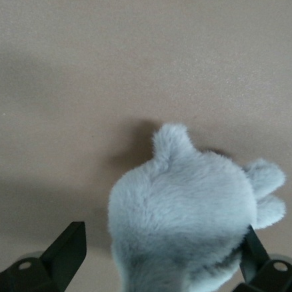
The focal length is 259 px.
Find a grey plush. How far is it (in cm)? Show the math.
Position in the image: (185, 207)
Endpoints: (125, 174), (239, 263)
Apparent size = √((239 - 125)² + (263 - 174)²) = 145 px
Real size ≈ 7.4 cm
Distance = focal length × real size / apparent size = 259 × 7.4 / 145 = 13.2 cm
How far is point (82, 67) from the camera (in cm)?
14.8
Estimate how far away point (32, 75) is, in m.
0.142
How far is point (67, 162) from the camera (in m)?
0.158
